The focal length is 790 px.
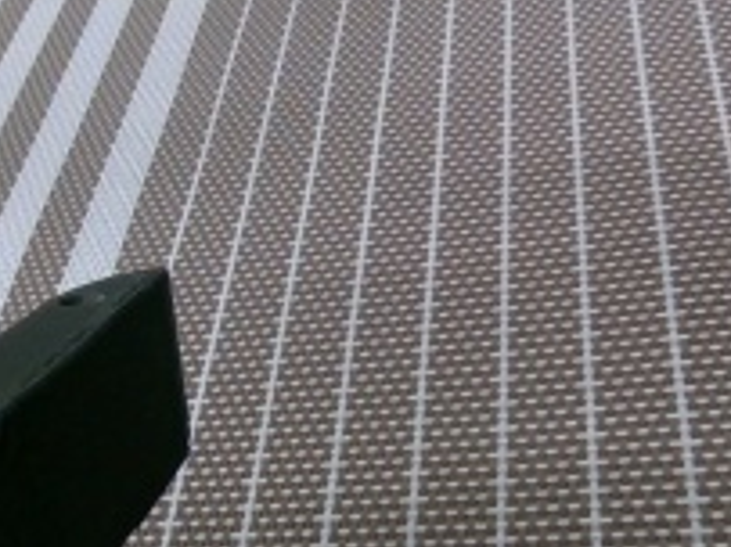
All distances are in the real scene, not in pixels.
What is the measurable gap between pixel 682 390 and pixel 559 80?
0.066 metres

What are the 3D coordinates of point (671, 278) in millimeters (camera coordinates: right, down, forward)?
(47, 1, 115)

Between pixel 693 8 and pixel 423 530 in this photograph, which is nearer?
pixel 423 530

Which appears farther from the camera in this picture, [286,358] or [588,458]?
[286,358]

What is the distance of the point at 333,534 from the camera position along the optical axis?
4.51 inches

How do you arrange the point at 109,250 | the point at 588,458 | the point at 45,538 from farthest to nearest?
the point at 109,250 → the point at 588,458 → the point at 45,538

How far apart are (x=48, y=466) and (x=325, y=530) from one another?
53mm

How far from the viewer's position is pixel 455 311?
12.6 centimetres

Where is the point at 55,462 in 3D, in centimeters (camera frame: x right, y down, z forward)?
(-2.6, 1.6, 7.3)

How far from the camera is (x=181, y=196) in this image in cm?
16.4

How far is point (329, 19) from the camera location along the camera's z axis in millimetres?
178

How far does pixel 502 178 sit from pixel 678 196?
0.031 metres

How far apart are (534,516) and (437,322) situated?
0.035 metres

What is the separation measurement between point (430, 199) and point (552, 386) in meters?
0.043

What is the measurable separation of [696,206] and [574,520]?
0.053m

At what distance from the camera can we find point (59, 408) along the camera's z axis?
7.3 centimetres

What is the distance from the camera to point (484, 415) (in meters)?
0.115

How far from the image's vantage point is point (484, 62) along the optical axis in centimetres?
15.4

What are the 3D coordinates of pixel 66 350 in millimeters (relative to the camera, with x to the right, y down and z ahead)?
(-26, 7, 75)

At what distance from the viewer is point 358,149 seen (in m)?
0.153

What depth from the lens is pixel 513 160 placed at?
13.8cm

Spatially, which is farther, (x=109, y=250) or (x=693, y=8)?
(x=109, y=250)

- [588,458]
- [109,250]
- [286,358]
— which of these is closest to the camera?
[588,458]
